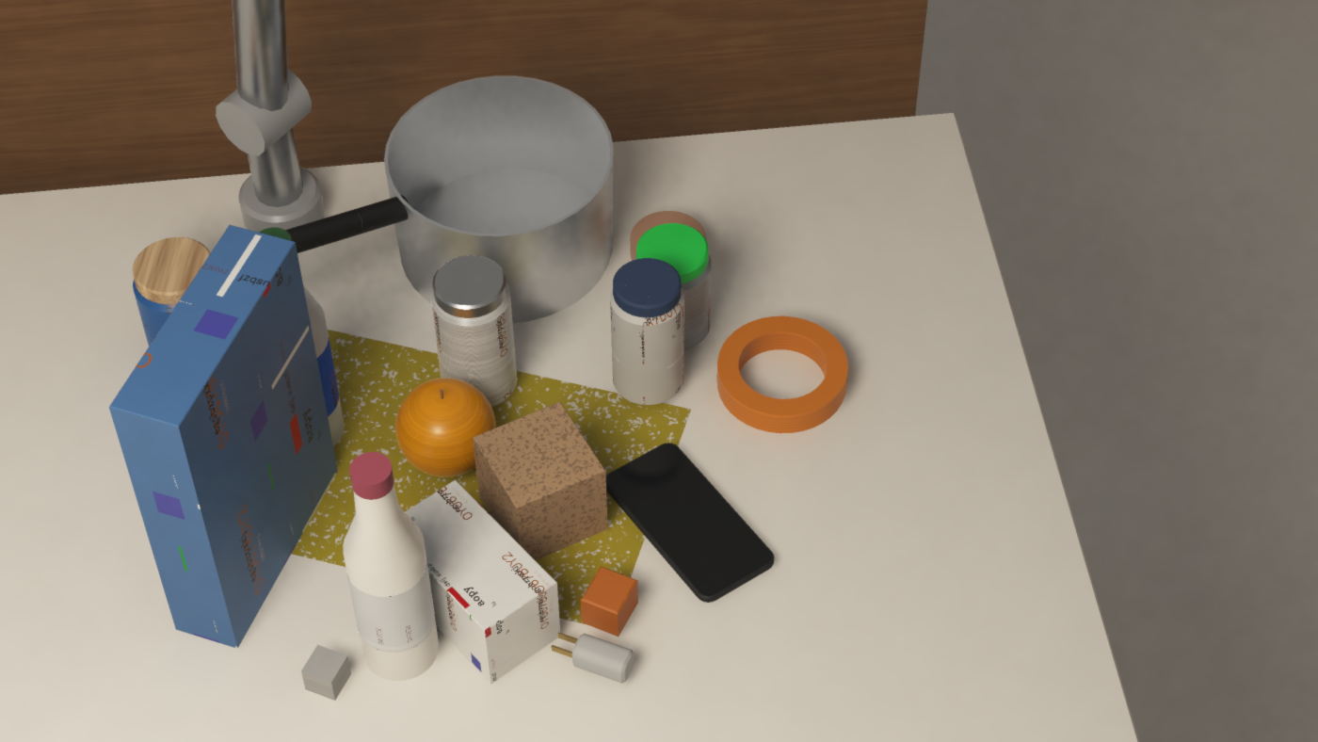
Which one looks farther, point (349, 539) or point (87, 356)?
point (87, 356)

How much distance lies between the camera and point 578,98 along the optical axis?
2.021m

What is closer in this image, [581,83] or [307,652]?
[307,652]

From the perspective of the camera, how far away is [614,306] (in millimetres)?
1867

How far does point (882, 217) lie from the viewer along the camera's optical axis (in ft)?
6.836

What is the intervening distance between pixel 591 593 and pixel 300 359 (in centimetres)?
29.1

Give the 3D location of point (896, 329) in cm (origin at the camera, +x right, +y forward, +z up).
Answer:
(20.9, 199.6, 3.7)

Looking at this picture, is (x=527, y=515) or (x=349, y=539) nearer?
(x=349, y=539)

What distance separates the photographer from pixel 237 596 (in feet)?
5.754

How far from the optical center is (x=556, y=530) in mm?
1820

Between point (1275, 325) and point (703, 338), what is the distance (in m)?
1.483

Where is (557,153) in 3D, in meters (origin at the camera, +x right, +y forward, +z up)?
(-0.093, 2.092, 0.201)

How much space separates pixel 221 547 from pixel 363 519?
13.6 cm

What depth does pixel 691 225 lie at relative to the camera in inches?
80.80

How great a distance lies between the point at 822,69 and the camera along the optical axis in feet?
7.732

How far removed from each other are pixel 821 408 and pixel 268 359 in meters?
0.482

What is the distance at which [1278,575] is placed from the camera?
2.929m
